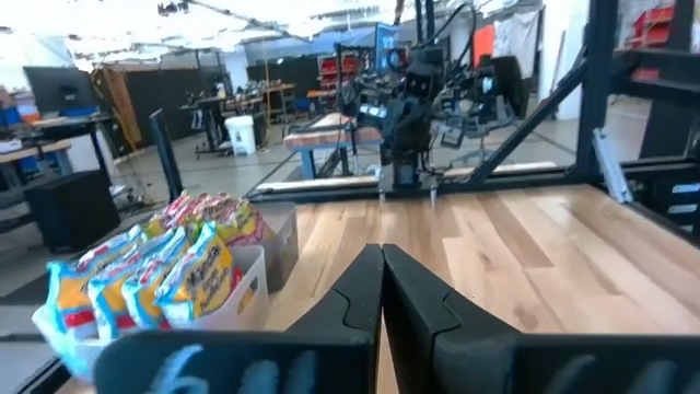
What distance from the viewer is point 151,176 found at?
464.5cm

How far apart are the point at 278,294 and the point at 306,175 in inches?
57.76

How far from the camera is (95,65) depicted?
4.349m

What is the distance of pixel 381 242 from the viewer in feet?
1.898

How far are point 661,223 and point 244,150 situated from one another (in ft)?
17.408

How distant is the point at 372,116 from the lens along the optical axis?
23.96 inches

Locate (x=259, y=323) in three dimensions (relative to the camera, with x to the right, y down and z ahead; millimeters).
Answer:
(-104, 138, 395)

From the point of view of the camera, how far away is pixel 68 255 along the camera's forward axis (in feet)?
9.315

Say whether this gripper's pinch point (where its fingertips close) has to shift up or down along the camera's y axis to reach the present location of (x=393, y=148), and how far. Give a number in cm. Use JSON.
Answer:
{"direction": "up", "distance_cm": 12.7}

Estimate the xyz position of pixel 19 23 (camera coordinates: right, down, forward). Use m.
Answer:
(-3.654, -1.935, 3.862)

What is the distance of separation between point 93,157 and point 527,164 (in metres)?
4.458

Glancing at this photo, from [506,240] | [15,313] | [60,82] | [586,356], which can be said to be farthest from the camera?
[60,82]

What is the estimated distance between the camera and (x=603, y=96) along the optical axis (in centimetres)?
65.0

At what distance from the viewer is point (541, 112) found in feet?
2.212

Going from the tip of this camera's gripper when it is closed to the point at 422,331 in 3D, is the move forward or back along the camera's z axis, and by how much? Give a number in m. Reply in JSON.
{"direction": "back", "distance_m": 0.044}

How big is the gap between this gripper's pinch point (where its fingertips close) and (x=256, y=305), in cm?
31.7

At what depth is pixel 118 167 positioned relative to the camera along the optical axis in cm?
453.8

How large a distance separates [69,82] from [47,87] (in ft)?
0.605

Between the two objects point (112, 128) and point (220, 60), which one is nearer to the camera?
point (112, 128)

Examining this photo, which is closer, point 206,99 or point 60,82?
point 60,82

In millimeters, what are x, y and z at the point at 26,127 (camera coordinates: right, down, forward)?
(-3091, -689, 3329)

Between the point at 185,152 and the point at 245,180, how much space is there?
1.947 m

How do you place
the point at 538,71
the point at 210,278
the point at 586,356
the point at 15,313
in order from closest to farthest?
the point at 586,356 < the point at 210,278 < the point at 15,313 < the point at 538,71

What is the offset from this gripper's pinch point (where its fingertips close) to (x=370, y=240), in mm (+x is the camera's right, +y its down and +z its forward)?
(19, 48, 484)

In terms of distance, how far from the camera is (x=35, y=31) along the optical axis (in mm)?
3949

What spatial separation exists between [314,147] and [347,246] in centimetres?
130.8
